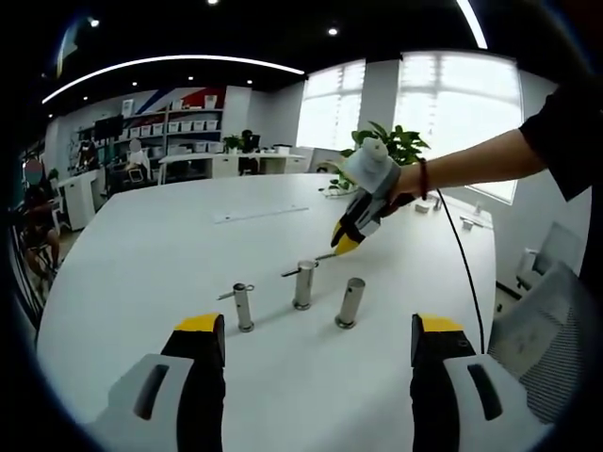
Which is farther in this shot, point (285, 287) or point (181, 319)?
point (285, 287)

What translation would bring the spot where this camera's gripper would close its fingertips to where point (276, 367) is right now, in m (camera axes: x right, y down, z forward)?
(-0.040, 0.077, 0.044)

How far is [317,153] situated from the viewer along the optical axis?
215.9cm

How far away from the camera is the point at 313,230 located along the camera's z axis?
479mm

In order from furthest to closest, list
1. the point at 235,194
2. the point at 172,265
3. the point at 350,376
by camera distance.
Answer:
the point at 235,194 → the point at 172,265 → the point at 350,376

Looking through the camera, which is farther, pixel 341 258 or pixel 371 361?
pixel 341 258

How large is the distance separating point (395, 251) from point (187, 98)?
19.064 ft

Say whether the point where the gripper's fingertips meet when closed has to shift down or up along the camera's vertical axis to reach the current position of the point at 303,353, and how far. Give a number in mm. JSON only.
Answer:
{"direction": "down", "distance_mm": 72}

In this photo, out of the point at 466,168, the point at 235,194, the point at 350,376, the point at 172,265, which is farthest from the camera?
the point at 235,194

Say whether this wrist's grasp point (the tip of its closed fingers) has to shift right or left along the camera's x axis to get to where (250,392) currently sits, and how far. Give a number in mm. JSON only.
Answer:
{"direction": "left", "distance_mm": 61}

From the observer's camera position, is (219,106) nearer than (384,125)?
No

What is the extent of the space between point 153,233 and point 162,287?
0.704ft

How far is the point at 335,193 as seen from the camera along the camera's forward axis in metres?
0.860

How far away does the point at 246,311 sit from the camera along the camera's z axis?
185 millimetres

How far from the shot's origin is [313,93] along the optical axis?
3.656m

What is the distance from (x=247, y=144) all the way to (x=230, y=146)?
17.51 inches

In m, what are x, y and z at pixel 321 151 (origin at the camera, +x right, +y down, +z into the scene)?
(0.090, -0.897, 2.168)

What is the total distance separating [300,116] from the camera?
13.251 ft

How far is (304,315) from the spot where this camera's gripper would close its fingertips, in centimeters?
12.7

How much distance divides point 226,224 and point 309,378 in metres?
0.391

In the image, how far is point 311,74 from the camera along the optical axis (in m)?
3.579

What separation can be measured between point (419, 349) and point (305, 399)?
12.6 centimetres

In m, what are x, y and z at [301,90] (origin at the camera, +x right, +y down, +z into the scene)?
(-0.306, -3.283, 3.902)

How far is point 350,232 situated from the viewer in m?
0.335

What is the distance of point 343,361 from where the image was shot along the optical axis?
17.5cm

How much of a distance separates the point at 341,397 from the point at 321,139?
4052mm

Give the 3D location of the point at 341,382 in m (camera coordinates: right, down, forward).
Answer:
(0.027, 0.148, 0.150)
